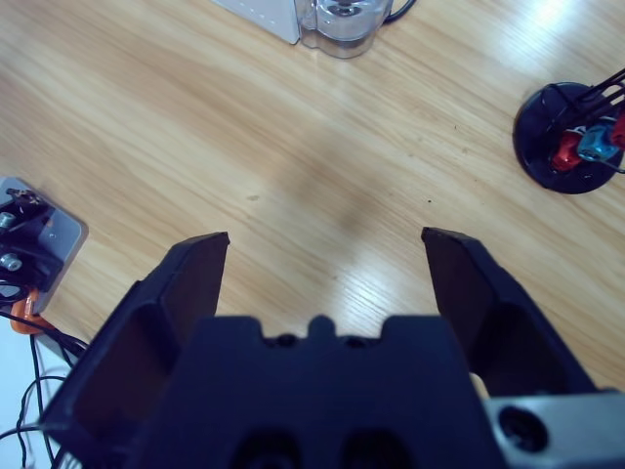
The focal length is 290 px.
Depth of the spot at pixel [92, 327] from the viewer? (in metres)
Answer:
0.301
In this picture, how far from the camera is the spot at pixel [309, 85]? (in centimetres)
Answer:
29.7
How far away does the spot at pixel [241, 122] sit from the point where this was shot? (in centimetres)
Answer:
29.9
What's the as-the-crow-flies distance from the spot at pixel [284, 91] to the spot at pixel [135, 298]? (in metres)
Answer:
0.285
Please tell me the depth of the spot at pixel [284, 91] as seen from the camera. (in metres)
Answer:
0.298
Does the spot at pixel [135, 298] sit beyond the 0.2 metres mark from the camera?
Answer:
No
